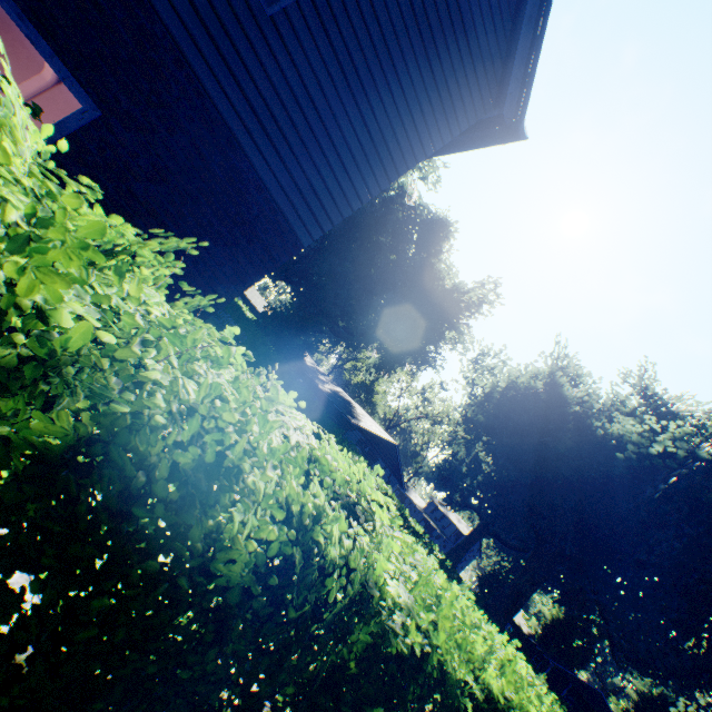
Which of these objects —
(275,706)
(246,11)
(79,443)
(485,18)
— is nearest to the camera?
(79,443)

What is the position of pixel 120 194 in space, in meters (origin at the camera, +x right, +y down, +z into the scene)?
(-2.36, -1.63, 3.57)

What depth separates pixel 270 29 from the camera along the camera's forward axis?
3674 millimetres

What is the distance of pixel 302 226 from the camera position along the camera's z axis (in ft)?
14.7

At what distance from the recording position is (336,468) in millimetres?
2836

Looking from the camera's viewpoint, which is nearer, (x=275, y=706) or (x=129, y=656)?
(x=129, y=656)

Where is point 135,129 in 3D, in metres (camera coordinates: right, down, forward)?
(-2.15, -2.20, 3.46)

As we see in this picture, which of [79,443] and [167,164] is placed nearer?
[79,443]

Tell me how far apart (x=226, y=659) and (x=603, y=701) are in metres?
65.8

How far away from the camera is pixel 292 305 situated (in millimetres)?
40062

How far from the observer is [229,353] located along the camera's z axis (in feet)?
4.30

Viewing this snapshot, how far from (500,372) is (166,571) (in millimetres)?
30455

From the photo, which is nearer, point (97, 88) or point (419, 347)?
point (97, 88)

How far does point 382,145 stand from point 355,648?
16.7 ft

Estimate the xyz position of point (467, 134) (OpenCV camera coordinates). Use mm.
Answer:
(1719, -3412, 5473)

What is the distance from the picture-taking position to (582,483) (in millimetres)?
23734

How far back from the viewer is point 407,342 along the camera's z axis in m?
39.8

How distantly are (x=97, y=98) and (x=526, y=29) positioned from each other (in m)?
5.04

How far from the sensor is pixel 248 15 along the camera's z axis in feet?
11.7

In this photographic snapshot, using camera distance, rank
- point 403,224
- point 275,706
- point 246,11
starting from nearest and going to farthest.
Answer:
point 275,706
point 246,11
point 403,224

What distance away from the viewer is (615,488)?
23.0 metres

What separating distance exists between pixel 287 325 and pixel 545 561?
32.4 m

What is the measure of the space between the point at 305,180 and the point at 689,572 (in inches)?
1136
